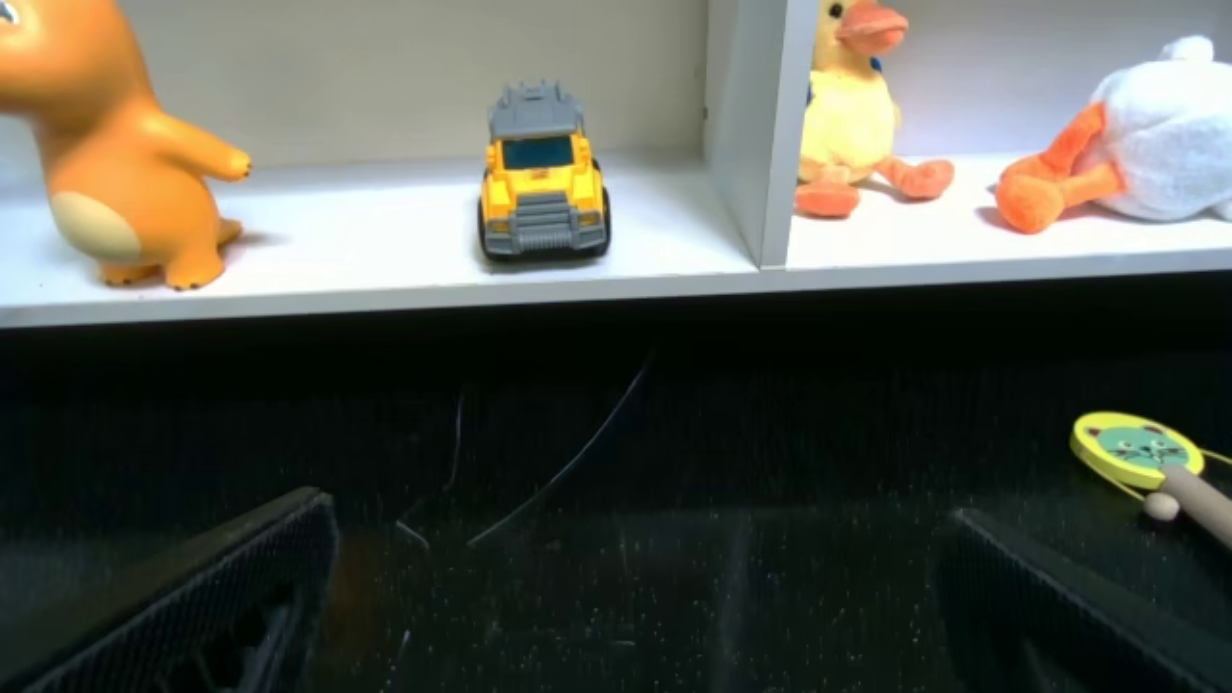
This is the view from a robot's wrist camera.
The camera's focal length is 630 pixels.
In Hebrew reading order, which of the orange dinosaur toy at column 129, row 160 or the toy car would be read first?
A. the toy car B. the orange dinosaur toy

A

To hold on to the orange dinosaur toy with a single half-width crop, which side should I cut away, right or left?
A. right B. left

A

